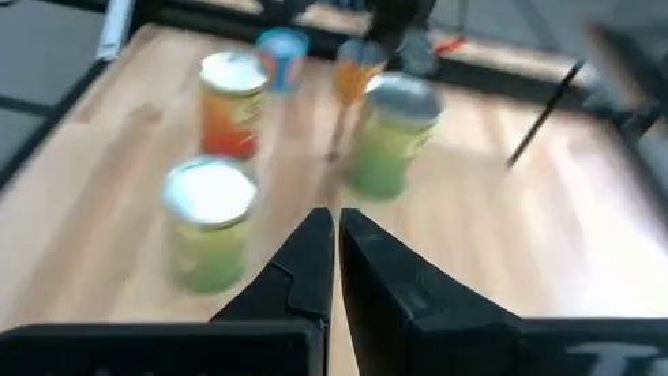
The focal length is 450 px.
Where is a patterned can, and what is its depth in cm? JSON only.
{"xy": [401, 112], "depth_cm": 36.0}
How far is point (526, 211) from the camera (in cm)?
50.5
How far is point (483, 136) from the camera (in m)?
0.599
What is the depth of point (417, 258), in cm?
7.7
